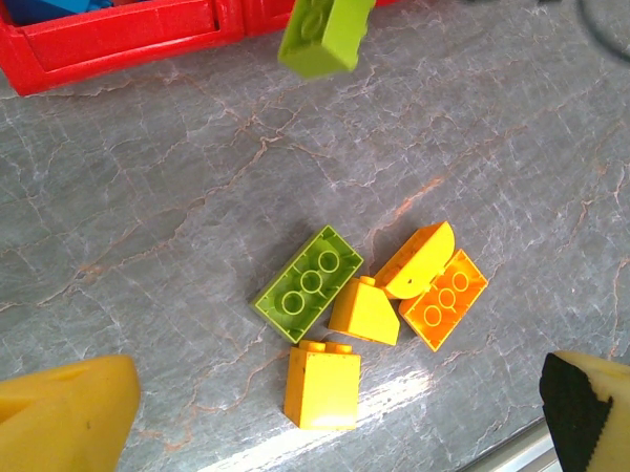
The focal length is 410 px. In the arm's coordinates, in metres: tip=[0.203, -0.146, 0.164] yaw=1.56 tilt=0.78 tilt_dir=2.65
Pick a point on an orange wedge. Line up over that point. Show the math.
Orange wedge: pixel (364, 313)
Going straight down, the gripper lands at: (224, 338)
Gap right in the picture ≈ 0.072 m
Gap up in the picture ≈ 0.013 m
Picture right, in the arm's axes = (cos(yaw), sin(yaw)) = (cos(1.56), sin(1.56)) = (0.011, 1.000)
Picture up, in the arm's axes = (-sin(yaw), cos(yaw)) = (-1.000, 0.011)
Move = gap right × picture right + gap up × picture up = 0.072 × (0.011, 1.000) + 0.013 × (-1.000, 0.011) = (-0.012, 0.072) m
Target = tip + move = (0.203, -0.146) + (-0.012, 0.072) = (0.191, -0.074) m
Distance to move = √((-0.012)² + 0.072²) = 0.073 m
Lined up to begin with (within 0.02 m)? 0.073 ≥ 0.02, so no
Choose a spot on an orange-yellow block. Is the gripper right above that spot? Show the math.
Orange-yellow block: pixel (322, 387)
Going straight down, the gripper lands at: (224, 338)
Gap right in the picture ≈ 0.046 m
Gap up in the picture ≈ -0.026 m
Picture right, in the arm's axes = (cos(yaw), sin(yaw)) = (cos(1.56), sin(1.56)) = (0.011, 1.000)
Picture up, in the arm's axes = (-sin(yaw), cos(yaw)) = (-1.000, 0.011)
Move = gap right × picture right + gap up × picture up = 0.046 × (0.011, 1.000) + (-0.026) × (-1.000, 0.011) = (0.027, 0.046) m
Target = tip + move = (0.203, -0.146) + (0.027, 0.046) = (0.230, -0.100) m
Distance to move = √(0.027² + 0.046²) = 0.053 m
Lined up (within 0.02 m)? 0.053 ≥ 0.02, so no
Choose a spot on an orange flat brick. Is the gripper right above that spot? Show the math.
Orange flat brick: pixel (443, 299)
Going straight down, the gripper lands at: (224, 338)
Gap right in the picture ≈ 0.138 m
Gap up in the picture ≈ 0.021 m
Picture right, in the arm's axes = (cos(yaw), sin(yaw)) = (cos(1.56), sin(1.56)) = (0.011, 1.000)
Picture up, in the arm's axes = (-sin(yaw), cos(yaw)) = (-1.000, 0.011)
Move = gap right × picture right + gap up × picture up = 0.138 × (0.011, 1.000) + 0.021 × (-1.000, 0.011) = (-0.019, 0.138) m
Target = tip + move = (0.203, -0.146) + (-0.019, 0.138) = (0.184, -0.008) m
Distance to move = √((-0.019)² + 0.138²) = 0.139 m
Lined up (within 0.02 m)? 0.139 ≥ 0.02, so no
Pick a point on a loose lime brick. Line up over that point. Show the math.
Loose lime brick: pixel (307, 284)
Going straight down, the gripper lands at: (224, 338)
Gap right in the picture ≈ 0.045 m
Gap up in the picture ≈ 0.030 m
Picture right, in the arm's axes = (cos(yaw), sin(yaw)) = (cos(1.56), sin(1.56)) = (0.011, 1.000)
Picture up, in the arm's axes = (-sin(yaw), cos(yaw)) = (-1.000, 0.011)
Move = gap right × picture right + gap up × picture up = 0.045 × (0.011, 1.000) + 0.030 × (-1.000, 0.011) = (-0.030, 0.045) m
Target = tip + move = (0.203, -0.146) + (-0.030, 0.045) = (0.173, -0.101) m
Distance to move = √((-0.030)² + 0.045²) = 0.054 m
Lined up to begin with (within 0.02 m)? 0.054 ≥ 0.02, so no
